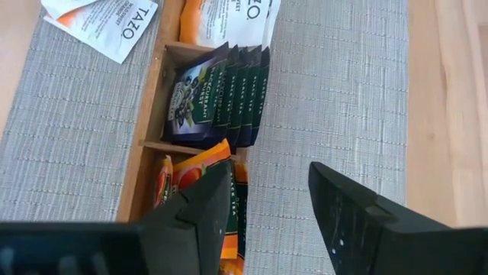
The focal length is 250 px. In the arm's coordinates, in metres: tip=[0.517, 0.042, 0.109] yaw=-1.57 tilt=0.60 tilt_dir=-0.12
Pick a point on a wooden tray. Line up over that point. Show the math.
Wooden tray: at (149, 114)
Where the gripper would land: (245, 187)
Gap right in the picture ≈ -0.073 m
Gap up in the picture ≈ 0.048 m
Picture right, in the arm's axes = (cos(yaw), sin(yaw)) = (cos(-1.57), sin(-1.57)) = (0.001, -1.000)
Picture up, in the arm's axes = (-sin(yaw), cos(yaw)) = (1.000, 0.001)
Move = gap right × picture right + gap up × picture up = -0.073 × (0.001, -1.000) + 0.048 × (1.000, 0.001) = (0.048, 0.073) m
Target = tip + move = (0.517, 0.042) + (0.048, 0.073) = (0.565, 0.115) m
Distance to move = √(0.048² + 0.073²) = 0.087 m
Already lined up (within 0.02 m)? 0.087 ≥ 0.02, so no
